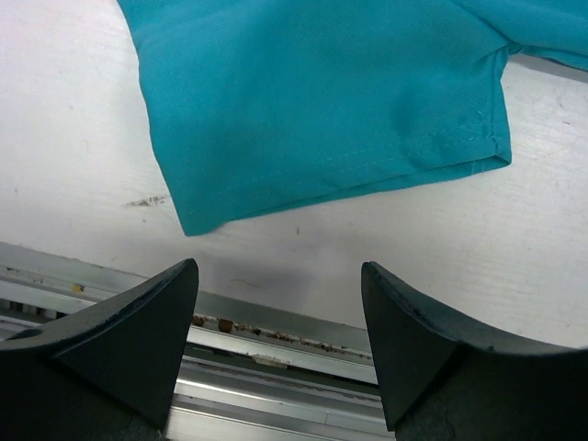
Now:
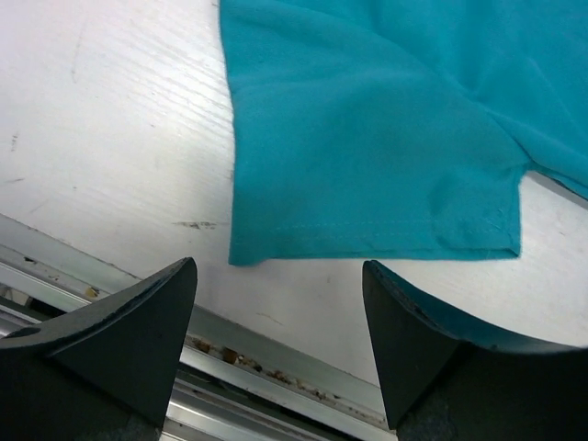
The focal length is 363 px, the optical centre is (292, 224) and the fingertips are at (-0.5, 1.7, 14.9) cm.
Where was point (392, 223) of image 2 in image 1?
[354, 155]
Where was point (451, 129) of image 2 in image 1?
[400, 26]
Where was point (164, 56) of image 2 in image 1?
[60, 25]
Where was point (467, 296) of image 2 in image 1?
[459, 220]
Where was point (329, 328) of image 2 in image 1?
[315, 282]
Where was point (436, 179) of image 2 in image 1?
[396, 92]
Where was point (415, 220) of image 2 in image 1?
[381, 145]
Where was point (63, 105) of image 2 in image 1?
out of view
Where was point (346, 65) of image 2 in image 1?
out of view
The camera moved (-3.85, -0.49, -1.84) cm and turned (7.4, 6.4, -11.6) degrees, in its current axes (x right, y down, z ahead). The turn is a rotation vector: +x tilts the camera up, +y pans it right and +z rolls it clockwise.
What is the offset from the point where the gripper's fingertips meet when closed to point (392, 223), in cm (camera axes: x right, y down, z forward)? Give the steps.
Match in image 1: (354, 155)
Lens distortion: small
Without the rotation = (354, 155) rotated by (-7.4, -6.4, 11.6) degrees = (320, 212)
Shift in x = 320 - 392 = -72 px
Pixels from centre = 320 - 292 = 28 px
Depth = (focal length * move right - pixels from centre * move ahead) / shift = (363 * (-3.85) - 28 * (-1.84)) / (-72) = (-1397.55 - (-51.52)) / (-72) = -1346.03 / (-72) = 18.7 cm
Right of the camera = (x - centre x) * depth / focal length = (392 - 292) * 18.7 / 363 = 5.2 cm
Down from the camera = (y - centre y) * depth / focal length = (223 - 224) * 18.7 / 363 = -0.1 cm
From the fingertips = (right, down, depth) - fingertips = (5.2, -0.1, 18.7) - (-0.5, 1.7, 14.9) = (5.7, -1.8, 3.8) cm
Would closing now pinch that exact spot? no
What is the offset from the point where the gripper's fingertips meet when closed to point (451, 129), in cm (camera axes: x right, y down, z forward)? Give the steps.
Match in image 1: (400, 26)
Lens distortion: small
Without the rotation = (400, 26) rotated by (-7.4, -6.4, 11.6) degrees = (382, 107)
Shift in x = 382 - 451 = -69 px
Pixels from centre = 382 - 292 = 90 px
Depth = (focal length * move right - pixels from centre * move ahead) / shift = (363 * (-3.85) - 90 * (-1.84)) / (-69) = (-1397.55 - (-165.6)) / (-69) = -1231.95 / (-69) = 17.9 cm
Right of the camera = (x - centre x) * depth / focal length = (451 - 292) * 17.9 / 363 = 7.8 cm
Down from the camera = (y - centre y) * depth / focal length = (129 - 224) * 17.9 / 363 = -4.7 cm
From the fingertips = (right, down, depth) - fingertips = (7.8, -4.7, 17.9) - (-0.5, 1.7, 14.9) = (8.3, -6.4, 3.0) cm
Would closing now pinch that exact spot? no
